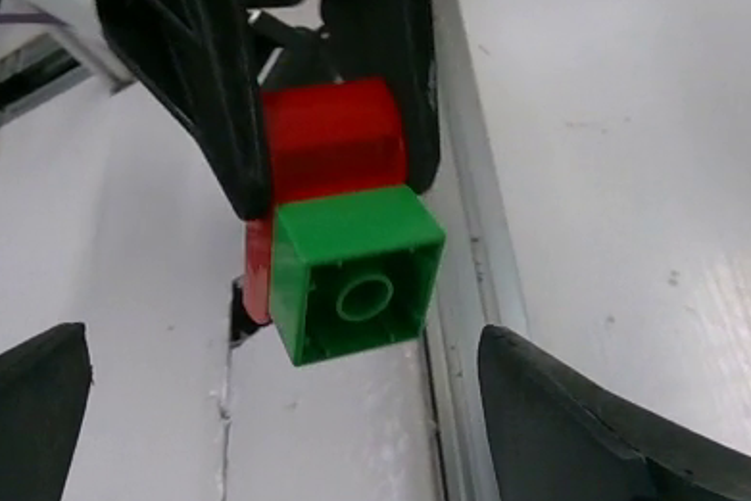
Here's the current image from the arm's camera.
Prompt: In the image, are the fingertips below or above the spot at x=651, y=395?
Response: The fingertips appear above the spot at x=651, y=395 in the image.

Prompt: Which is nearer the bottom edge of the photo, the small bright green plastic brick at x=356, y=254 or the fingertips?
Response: The fingertips are nearer the bottom of the photo than the small bright green plastic brick at x=356, y=254.

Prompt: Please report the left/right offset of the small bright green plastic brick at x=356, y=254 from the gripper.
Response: 1.5 cm right, roughly.

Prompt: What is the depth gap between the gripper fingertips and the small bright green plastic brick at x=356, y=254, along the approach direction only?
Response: I'd say 1.2 cm.

